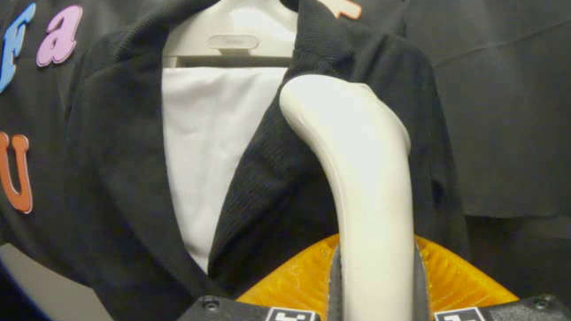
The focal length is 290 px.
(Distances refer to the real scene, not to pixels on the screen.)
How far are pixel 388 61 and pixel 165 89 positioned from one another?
7.83 inches

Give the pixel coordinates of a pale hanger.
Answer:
(233, 34)

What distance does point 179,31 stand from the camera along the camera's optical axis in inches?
9.11

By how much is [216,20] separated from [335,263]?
24.9 centimetres

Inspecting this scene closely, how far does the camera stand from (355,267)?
10.4 cm

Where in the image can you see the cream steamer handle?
(362, 224)

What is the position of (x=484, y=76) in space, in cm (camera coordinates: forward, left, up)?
(43.3, -38.1, 18.6)

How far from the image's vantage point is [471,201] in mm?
477

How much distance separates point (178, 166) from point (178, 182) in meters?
0.01

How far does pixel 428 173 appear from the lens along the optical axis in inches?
9.03

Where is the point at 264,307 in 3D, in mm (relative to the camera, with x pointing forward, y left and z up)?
(79, 11, -53)

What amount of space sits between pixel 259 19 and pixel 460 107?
0.49 meters

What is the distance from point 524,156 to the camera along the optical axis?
34.9 cm

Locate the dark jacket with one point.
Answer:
(304, 180)

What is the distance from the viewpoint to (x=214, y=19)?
23.7cm

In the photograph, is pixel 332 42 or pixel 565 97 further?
pixel 565 97

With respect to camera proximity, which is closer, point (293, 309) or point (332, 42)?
point (293, 309)

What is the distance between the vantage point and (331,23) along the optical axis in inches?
8.27

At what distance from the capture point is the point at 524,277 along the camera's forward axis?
0.34 meters
